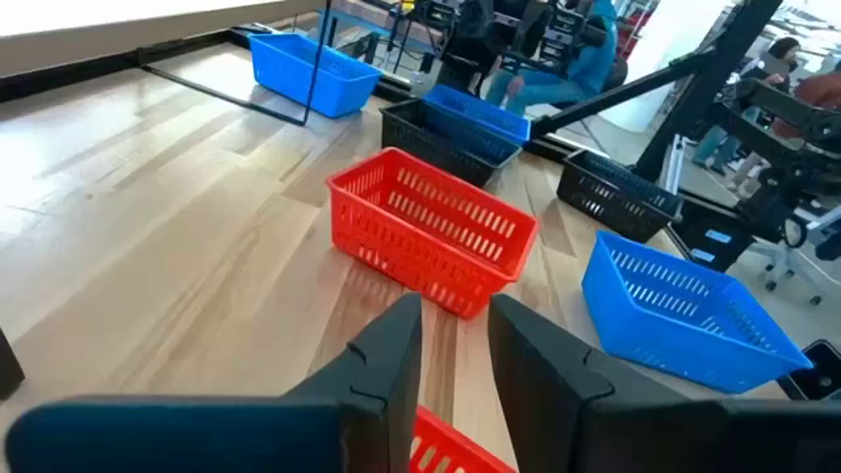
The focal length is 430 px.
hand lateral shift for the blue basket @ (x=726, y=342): Right 21.8 centimeters.
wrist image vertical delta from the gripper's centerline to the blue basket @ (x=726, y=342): Down 12.6 centimeters.
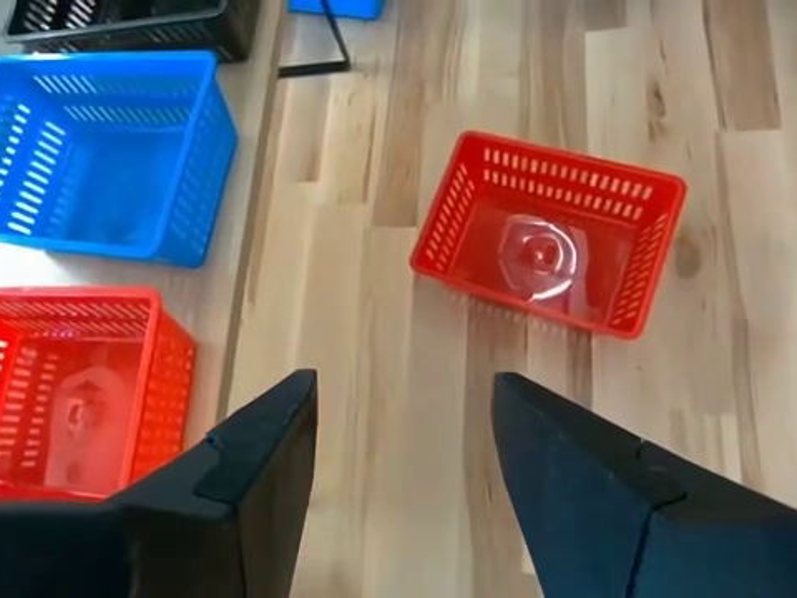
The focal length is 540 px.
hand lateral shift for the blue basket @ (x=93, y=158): Left 19.3 centimeters.
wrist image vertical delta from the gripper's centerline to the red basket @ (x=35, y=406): Down 10.9 centimeters.
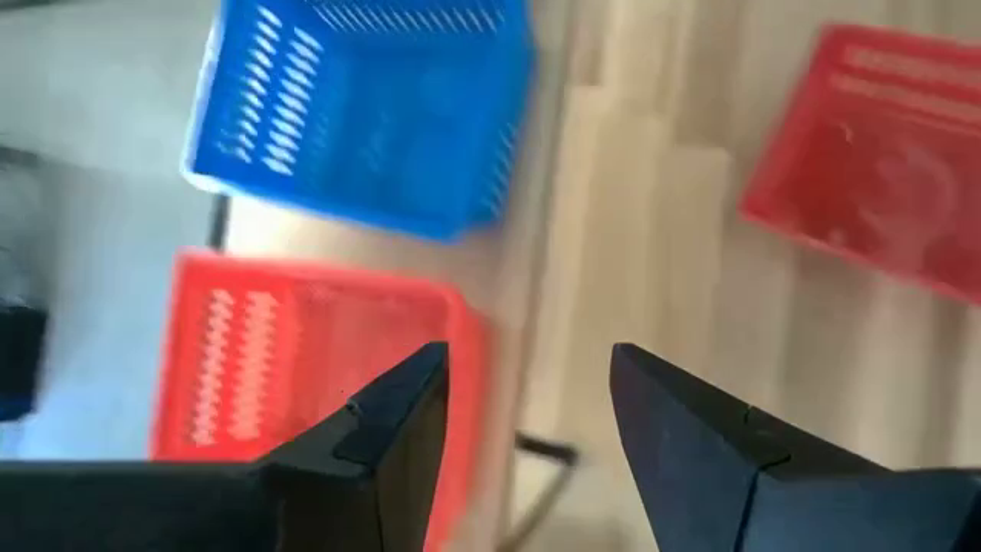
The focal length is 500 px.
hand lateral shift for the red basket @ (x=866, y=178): Right 21.7 centimeters.
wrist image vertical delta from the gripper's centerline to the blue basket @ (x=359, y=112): Up 4.9 centimeters.
